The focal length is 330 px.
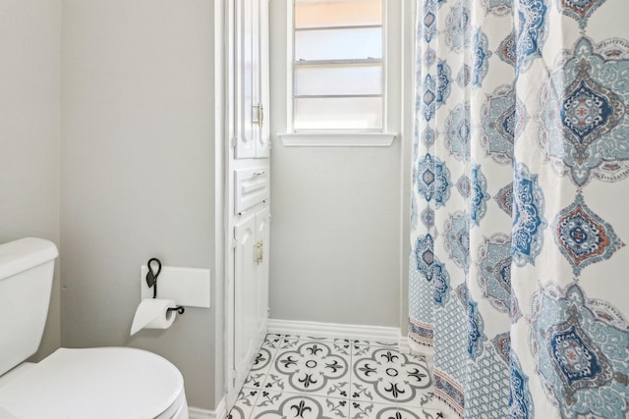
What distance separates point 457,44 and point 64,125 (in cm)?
146

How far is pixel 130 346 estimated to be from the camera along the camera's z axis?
1.33 meters

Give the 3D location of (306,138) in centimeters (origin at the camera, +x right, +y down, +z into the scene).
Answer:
(-5, -41, 195)

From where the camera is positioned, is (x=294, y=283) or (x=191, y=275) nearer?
(x=191, y=275)

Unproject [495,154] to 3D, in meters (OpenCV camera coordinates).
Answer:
(0.37, -0.11, 0.67)

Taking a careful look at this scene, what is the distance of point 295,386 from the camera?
157 centimetres

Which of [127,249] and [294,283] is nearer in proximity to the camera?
[127,249]

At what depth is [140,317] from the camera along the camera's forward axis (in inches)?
46.5

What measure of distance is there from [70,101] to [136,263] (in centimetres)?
68

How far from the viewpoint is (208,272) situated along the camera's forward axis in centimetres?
125

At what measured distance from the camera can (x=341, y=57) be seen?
6.69ft

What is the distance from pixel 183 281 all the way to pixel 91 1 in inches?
44.2

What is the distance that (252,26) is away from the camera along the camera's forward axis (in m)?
1.58

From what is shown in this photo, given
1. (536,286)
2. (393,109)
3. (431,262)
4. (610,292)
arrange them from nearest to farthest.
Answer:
(610,292), (536,286), (431,262), (393,109)

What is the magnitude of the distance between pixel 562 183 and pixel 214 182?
1.05 metres

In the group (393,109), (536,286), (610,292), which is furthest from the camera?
(393,109)

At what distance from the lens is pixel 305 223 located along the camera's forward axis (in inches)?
79.7

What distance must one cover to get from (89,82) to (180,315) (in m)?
0.97

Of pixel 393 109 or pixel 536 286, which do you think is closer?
pixel 536 286

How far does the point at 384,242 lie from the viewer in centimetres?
197

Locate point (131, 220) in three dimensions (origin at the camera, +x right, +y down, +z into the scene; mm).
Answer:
(-714, 42, 1293)

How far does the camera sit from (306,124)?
2090 millimetres

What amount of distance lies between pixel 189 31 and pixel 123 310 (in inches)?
43.3
